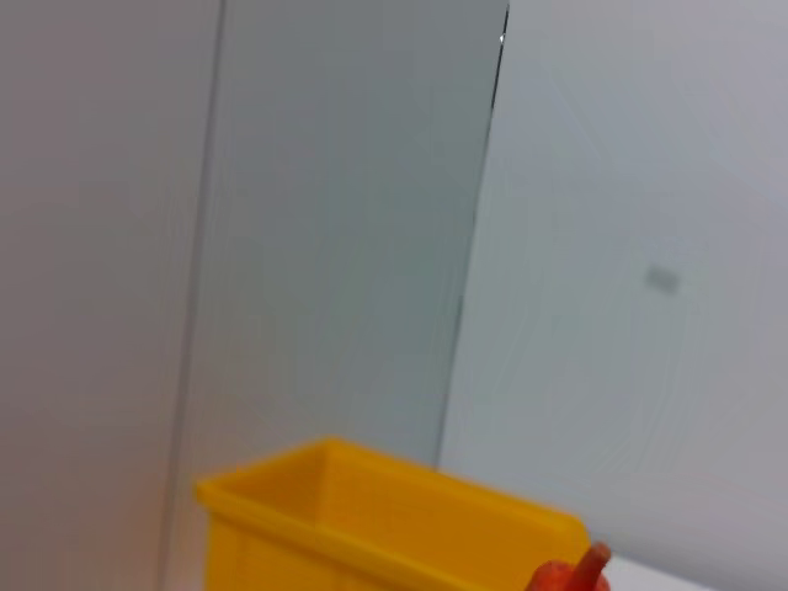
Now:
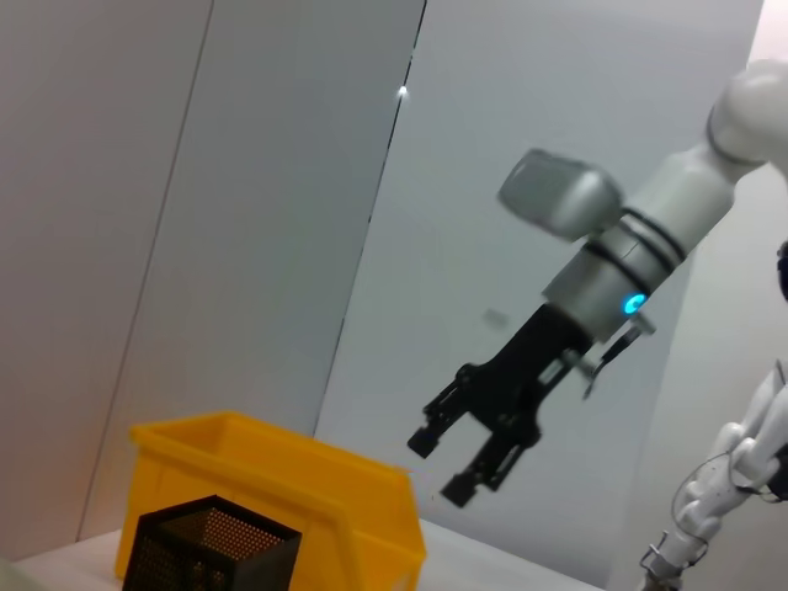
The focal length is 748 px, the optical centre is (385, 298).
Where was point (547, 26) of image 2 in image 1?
out of view
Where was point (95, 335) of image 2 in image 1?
[137, 362]
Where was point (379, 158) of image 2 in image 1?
[488, 92]
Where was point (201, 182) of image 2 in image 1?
[259, 140]
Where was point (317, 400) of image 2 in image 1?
[440, 401]
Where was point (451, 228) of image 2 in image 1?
[590, 168]
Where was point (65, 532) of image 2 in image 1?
out of view
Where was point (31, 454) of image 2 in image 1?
[68, 534]
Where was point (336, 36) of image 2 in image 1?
out of view
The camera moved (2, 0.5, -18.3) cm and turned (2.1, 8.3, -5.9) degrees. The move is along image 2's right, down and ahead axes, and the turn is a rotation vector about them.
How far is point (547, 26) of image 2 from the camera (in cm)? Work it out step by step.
In image 1: out of view, so can't triangulate
Depth by eye ≈ 93.5 cm
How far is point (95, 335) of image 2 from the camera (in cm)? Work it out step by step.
In image 1: (137, 362)
Lens distortion: small
Corrected for the turn = (137, 362) rotated by (-2.1, -8.3, 5.9) degrees = (2, 361)
Disparity in x = 2 − 95 = -93 px
Pixels from centre = 2 − 385 = -383 px
Depth = (focal length × move right − pixels from centre × move ahead) ÷ disparity = (748 × 2 − (-383) × (-18.3)) ÷ (-93) = (1496 − 7008.9) ÷ (-93) = -5512.9 ÷ (-93) = 59.3 cm
